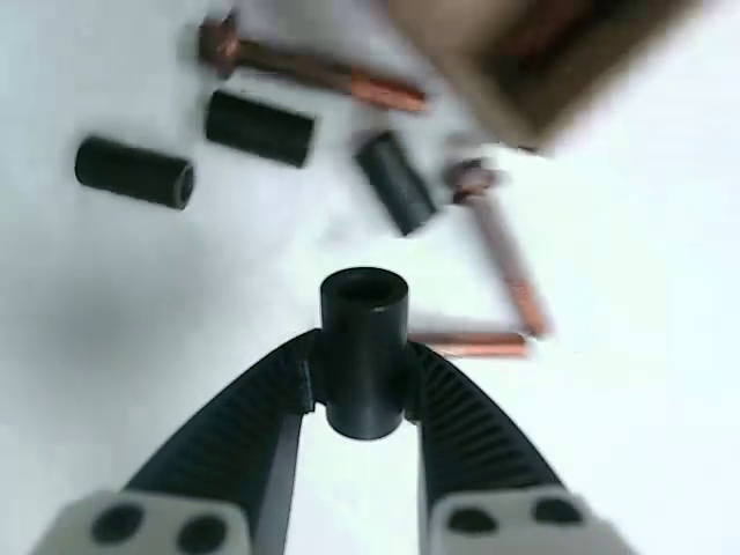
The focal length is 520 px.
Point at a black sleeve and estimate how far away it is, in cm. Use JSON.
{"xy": [364, 347], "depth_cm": 12.0}
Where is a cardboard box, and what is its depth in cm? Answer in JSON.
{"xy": [545, 59], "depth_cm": 16.1}
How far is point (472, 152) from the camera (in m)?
0.187
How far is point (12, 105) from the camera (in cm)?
17.7
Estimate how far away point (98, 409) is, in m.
0.220
